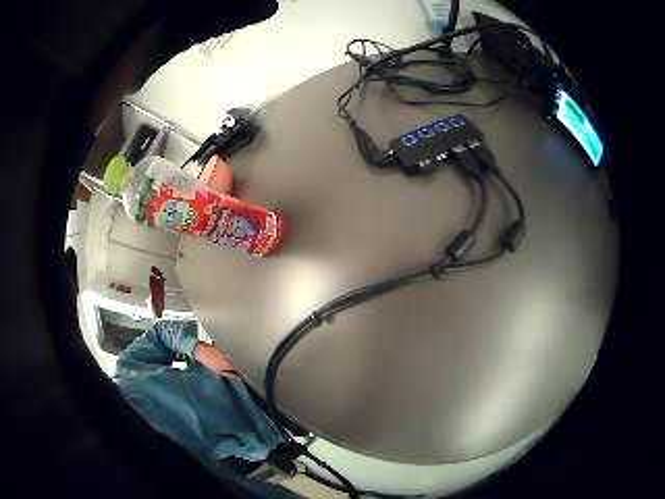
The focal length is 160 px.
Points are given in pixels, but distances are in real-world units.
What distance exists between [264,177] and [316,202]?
0.151 metres

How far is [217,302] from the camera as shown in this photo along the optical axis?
0.802 ft

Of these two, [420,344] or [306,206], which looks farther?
[306,206]

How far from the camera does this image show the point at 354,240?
149 millimetres

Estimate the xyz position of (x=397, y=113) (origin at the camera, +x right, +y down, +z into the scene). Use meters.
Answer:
(0.077, -0.163, 0.156)

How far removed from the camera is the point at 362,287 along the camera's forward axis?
0.132 m

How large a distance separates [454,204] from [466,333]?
103 millimetres

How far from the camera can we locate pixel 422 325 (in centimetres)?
10.2

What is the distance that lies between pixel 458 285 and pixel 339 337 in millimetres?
111

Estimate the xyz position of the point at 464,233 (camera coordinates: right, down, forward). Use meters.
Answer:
(0.095, -0.005, 0.097)

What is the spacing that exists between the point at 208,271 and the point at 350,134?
0.376 meters

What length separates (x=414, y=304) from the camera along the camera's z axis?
109 millimetres

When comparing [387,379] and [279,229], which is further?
[279,229]

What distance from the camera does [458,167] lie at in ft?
0.374

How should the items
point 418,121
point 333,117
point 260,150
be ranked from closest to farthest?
point 418,121 → point 333,117 → point 260,150

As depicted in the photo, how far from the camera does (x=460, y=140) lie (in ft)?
0.316

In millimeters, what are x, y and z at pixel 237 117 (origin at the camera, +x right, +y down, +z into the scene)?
(-320, -395, 359)

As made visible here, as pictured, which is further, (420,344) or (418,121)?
(418,121)

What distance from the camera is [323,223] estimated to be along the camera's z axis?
0.564ft

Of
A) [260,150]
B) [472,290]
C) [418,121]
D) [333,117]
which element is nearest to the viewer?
[472,290]

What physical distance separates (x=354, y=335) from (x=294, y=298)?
78 mm

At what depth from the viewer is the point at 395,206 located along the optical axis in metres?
0.136

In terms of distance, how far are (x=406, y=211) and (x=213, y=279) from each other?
361 millimetres
